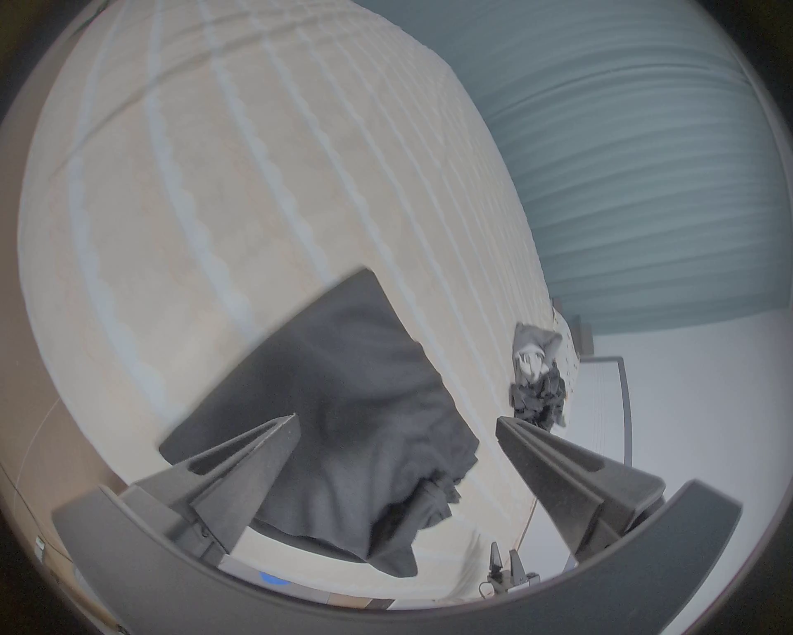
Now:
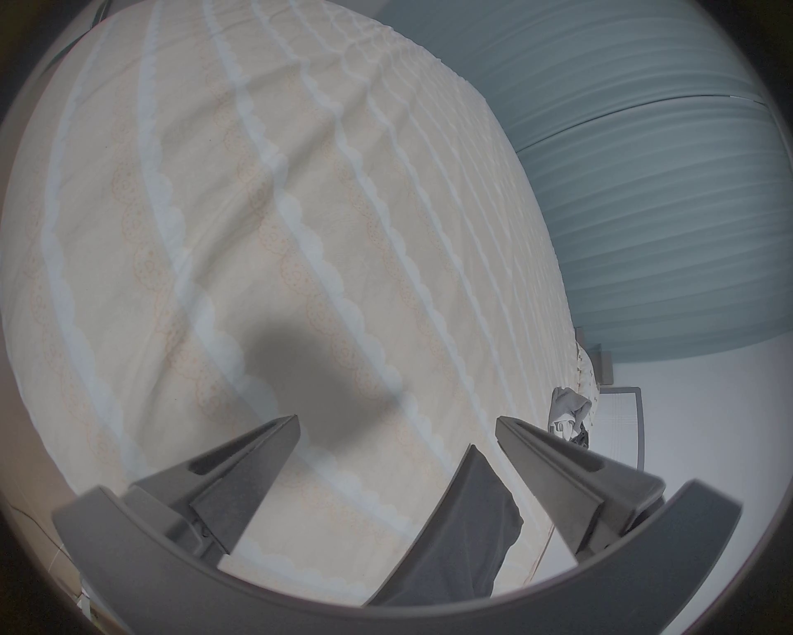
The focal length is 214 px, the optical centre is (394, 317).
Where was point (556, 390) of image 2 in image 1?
[521, 324]
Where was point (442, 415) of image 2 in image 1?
[309, 206]
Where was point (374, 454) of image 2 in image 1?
[213, 194]
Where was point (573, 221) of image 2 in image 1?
[547, 185]
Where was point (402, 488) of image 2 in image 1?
[237, 250]
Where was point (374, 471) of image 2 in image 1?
[207, 210]
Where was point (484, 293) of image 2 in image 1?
[393, 153]
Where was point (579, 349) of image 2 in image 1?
[556, 312]
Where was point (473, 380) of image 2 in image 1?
[366, 204]
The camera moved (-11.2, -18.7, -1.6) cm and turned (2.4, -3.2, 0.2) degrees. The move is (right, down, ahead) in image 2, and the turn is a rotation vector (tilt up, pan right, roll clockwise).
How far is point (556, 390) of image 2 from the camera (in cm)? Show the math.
In image 1: (521, 324)
Lens distortion: too large to triangulate
Depth by eye ≈ 55.0 cm
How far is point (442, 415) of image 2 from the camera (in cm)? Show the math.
In image 1: (309, 206)
Lens distortion: too large to triangulate
Depth by eye ≈ 19.5 cm
